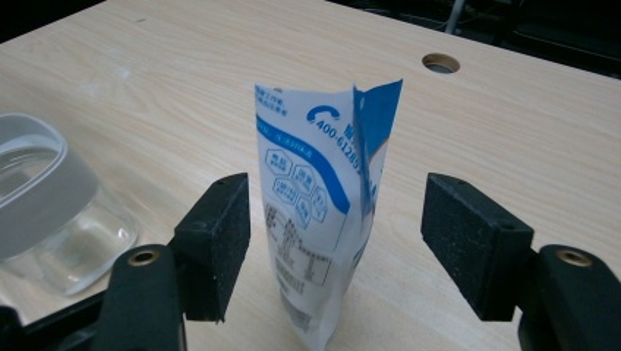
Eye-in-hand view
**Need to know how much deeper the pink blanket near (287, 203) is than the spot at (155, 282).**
I can't spot any pink blanket.

